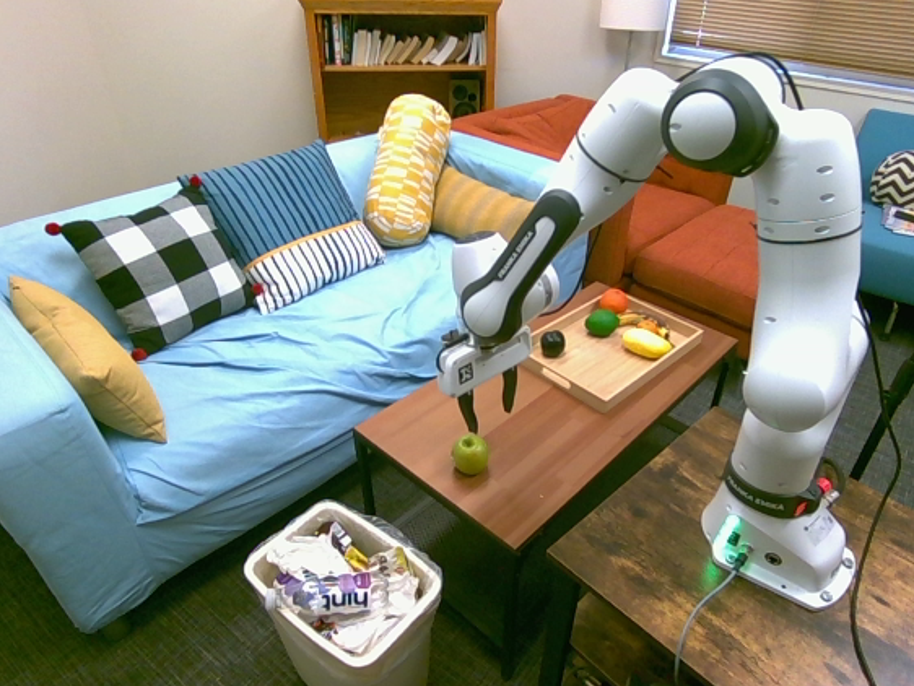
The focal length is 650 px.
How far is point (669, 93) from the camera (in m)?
0.75
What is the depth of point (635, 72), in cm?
76.3
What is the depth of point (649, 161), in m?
0.80
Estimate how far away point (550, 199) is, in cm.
83.0
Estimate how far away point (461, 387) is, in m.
1.08
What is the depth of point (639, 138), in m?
0.78
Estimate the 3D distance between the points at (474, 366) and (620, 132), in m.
0.46
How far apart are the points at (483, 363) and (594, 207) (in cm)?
36.9
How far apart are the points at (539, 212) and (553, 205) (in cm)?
2.2
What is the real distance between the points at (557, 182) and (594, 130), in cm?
7.8
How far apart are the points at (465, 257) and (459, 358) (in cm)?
16.5
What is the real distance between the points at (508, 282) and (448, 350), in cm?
21.0
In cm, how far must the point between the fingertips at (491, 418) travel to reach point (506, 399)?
4.6
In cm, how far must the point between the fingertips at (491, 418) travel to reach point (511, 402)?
4.7
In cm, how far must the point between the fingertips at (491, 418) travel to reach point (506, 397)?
4.8
